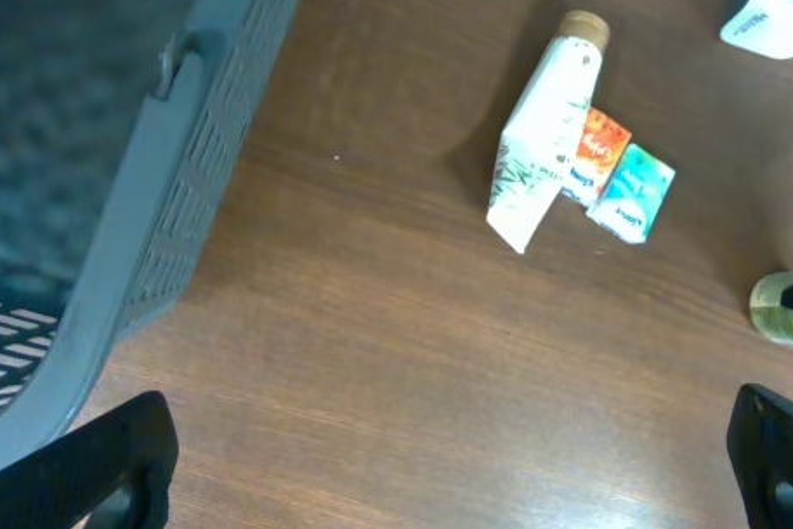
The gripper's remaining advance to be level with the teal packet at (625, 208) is 372 mm.
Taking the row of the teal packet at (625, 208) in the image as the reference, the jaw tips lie below it.
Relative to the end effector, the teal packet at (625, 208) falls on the right.
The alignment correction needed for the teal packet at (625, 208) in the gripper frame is 145 mm to the right and 132 mm down.
